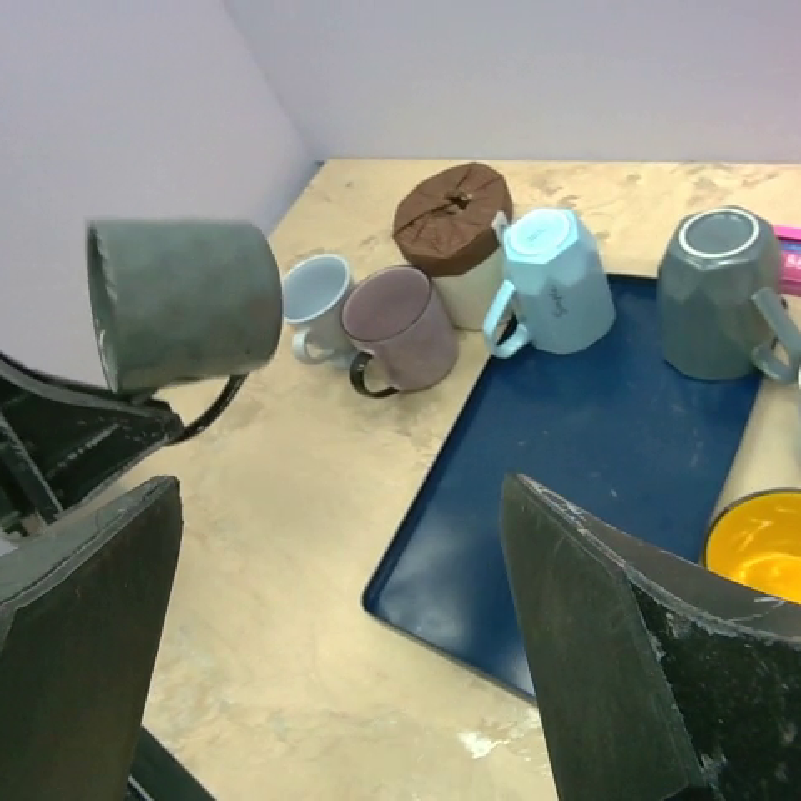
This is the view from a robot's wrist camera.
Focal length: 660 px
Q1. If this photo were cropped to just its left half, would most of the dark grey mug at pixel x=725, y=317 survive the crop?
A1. No

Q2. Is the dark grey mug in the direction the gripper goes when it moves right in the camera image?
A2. Yes

